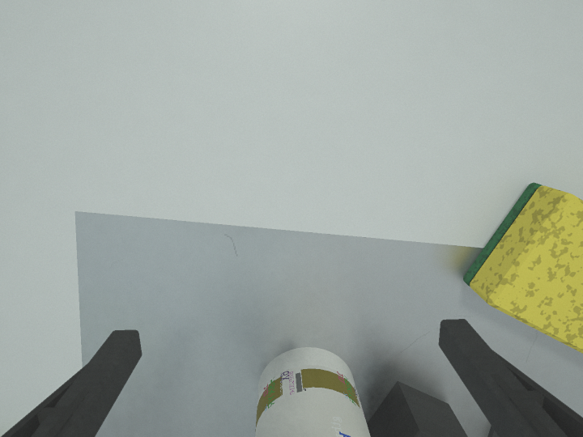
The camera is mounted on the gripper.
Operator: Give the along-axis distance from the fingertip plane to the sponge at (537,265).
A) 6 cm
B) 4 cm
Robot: A) 6 cm
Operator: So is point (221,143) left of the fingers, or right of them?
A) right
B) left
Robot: B) left
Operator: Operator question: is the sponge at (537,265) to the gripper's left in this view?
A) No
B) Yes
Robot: A) No
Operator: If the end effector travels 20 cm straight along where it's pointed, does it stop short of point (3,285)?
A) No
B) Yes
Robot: A) No
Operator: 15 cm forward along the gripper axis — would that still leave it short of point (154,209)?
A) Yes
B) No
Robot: B) No
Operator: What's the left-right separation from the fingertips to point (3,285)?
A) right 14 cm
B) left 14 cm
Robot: B) left 14 cm
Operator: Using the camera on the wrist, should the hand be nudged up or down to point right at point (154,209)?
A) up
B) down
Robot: A) up
